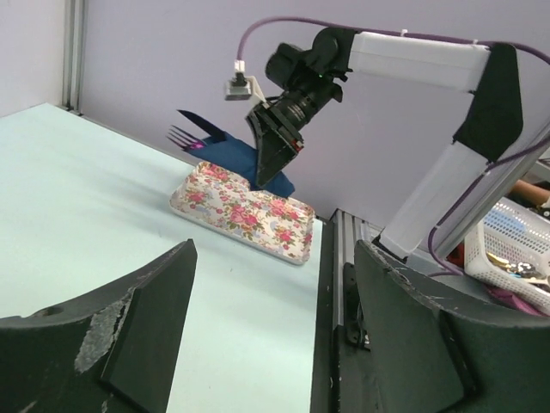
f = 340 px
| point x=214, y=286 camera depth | 0.540 meters |
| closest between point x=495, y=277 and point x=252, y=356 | point x=252, y=356 |
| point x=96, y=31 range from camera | 0.740 meters |
